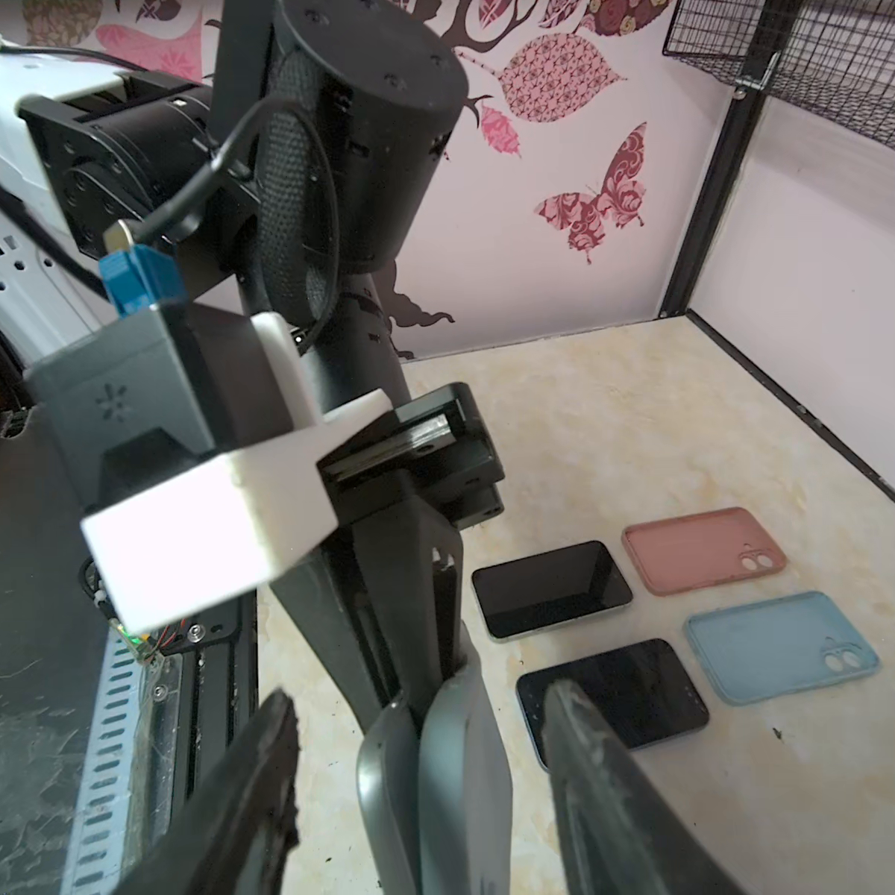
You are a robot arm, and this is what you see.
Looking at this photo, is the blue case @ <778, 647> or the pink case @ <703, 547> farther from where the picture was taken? pink case
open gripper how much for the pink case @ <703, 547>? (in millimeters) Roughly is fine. 76
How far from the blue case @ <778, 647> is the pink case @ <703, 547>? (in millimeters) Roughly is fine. 103
